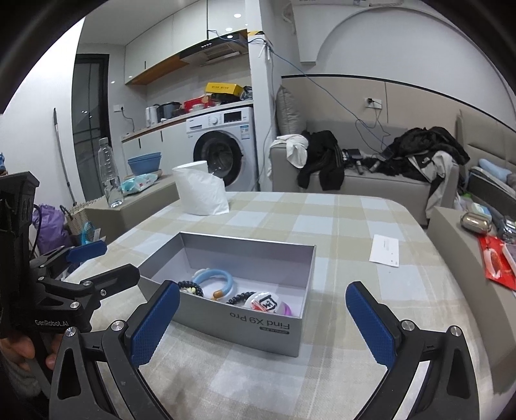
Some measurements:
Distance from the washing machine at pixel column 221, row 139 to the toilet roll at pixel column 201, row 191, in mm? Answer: 1096 millimeters
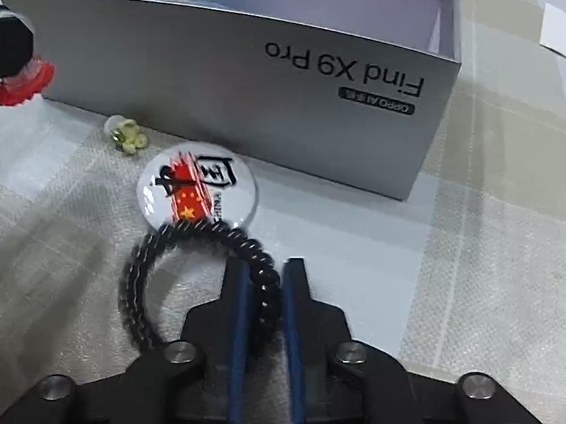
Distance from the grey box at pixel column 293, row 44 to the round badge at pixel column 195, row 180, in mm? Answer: 60 millimeters
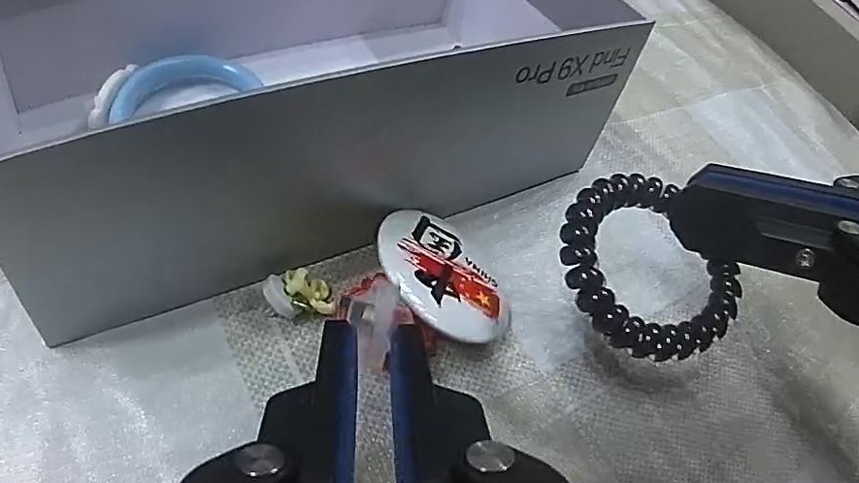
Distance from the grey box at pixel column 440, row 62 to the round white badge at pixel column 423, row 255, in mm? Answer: 48 millimeters
